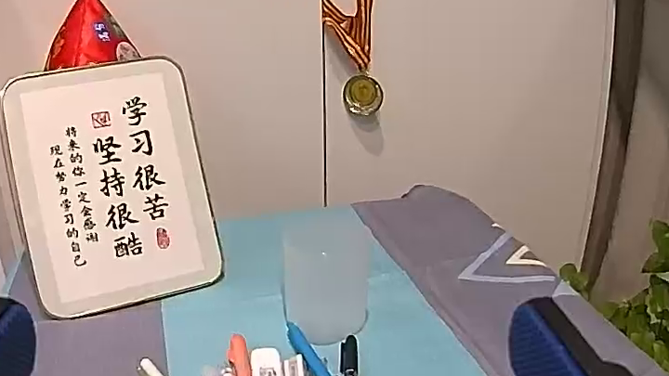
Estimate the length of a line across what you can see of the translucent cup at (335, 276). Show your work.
Real span ≈ 7.1 cm
Endpoints: (283, 278), (367, 276)
Apparent span = √((367 - 283)² + (278 - 276)²) = 84 px
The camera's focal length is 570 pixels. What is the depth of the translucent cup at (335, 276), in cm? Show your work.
Depth = focal length · real span / apparent span = 570 · 7.1 / 84 = 48.2 cm
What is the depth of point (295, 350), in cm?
46.8
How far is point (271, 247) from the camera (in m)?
0.650
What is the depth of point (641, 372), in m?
0.383
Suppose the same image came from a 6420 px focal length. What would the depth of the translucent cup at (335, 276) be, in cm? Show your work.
Depth = focal length · real span / apparent span = 6420 · 7.1 / 84 = 542.6 cm
